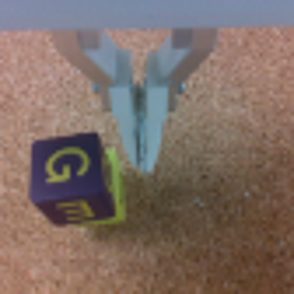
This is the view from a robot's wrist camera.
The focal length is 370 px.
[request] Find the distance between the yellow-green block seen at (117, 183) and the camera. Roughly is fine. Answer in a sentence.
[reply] From where the picture was taken, the yellow-green block seen at (117, 183) is about 8 inches away.
